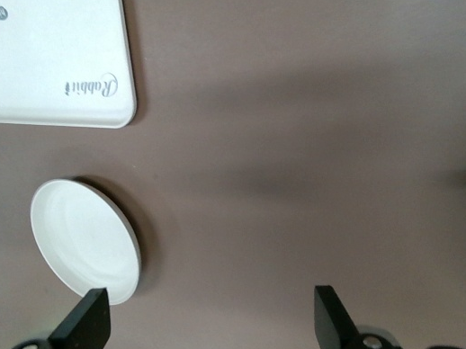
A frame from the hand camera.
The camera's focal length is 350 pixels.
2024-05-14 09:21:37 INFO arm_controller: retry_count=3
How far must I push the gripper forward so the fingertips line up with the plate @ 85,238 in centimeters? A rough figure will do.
35cm

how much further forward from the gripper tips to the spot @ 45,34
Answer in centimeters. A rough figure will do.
28cm

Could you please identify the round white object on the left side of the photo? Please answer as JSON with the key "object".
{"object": "plate"}

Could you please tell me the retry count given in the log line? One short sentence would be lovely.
The retry count is 3.

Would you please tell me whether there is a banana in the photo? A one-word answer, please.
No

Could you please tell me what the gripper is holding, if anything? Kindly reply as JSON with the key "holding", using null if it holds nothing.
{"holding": null}

